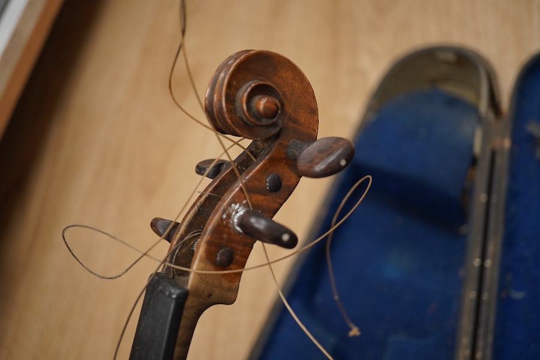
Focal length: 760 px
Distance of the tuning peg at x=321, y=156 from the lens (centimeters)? 31.7 cm.
